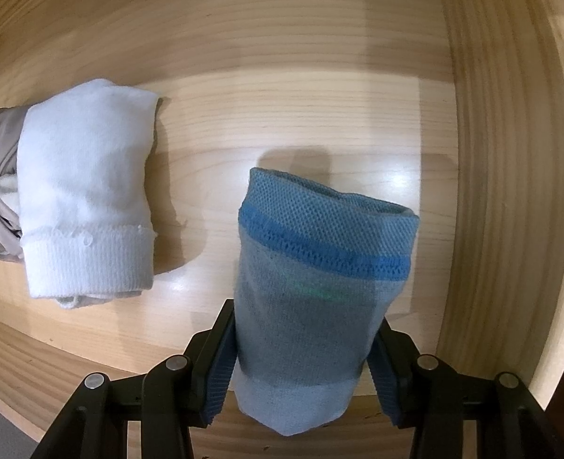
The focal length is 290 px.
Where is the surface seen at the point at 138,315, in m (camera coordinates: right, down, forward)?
(-0.083, 0.049, 0.147)

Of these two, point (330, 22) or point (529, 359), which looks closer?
point (529, 359)

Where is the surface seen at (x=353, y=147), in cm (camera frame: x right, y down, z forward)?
(3.2, -3.7, 12.4)

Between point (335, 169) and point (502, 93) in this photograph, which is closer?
point (502, 93)

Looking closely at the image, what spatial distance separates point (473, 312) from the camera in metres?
0.10

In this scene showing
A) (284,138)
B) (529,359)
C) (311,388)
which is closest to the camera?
(529,359)

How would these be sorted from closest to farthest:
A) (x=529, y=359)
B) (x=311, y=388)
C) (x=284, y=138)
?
(x=529, y=359)
(x=311, y=388)
(x=284, y=138)

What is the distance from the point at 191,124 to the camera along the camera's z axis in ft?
0.41

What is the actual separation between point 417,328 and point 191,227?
5.04 inches

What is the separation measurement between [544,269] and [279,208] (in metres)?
0.08

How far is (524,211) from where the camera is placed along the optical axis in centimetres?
7.1

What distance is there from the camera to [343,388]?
95 mm

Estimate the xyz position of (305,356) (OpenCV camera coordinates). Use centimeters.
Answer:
(0.7, 4.0, 8.6)

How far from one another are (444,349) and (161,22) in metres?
0.23

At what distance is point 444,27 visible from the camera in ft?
0.35

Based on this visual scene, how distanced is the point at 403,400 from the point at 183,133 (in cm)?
13.7

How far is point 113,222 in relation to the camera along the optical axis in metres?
0.10

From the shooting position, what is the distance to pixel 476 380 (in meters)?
0.07

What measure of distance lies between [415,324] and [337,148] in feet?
0.33

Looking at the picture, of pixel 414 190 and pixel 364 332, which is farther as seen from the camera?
pixel 414 190

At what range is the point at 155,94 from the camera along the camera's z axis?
121 mm

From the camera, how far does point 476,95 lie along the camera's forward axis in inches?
3.71

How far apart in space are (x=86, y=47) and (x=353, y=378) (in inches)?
8.72
